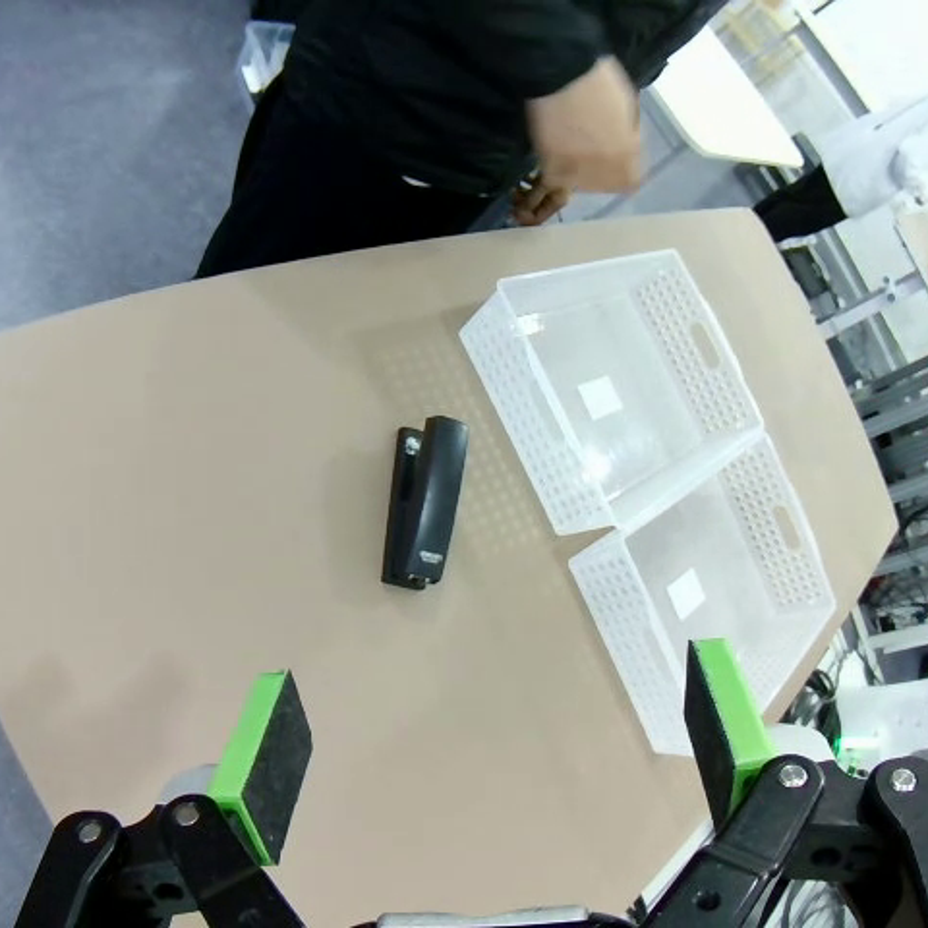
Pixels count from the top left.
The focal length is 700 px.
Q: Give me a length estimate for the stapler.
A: 4.6 in
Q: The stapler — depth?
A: 18.1 in
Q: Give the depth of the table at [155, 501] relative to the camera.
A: 16.2 in
